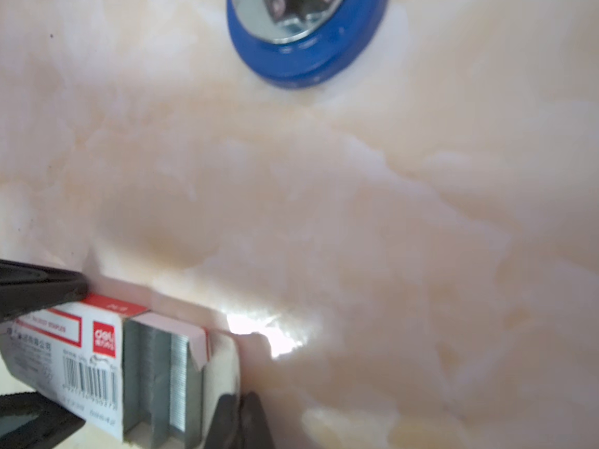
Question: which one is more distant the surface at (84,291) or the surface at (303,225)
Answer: The surface at (84,291).

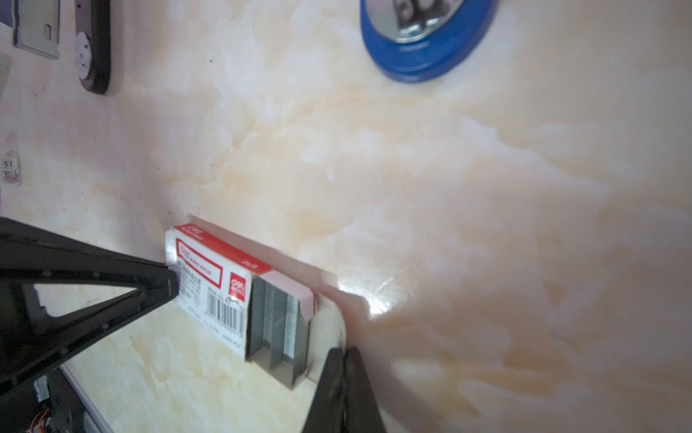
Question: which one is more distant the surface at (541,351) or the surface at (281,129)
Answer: The surface at (281,129).

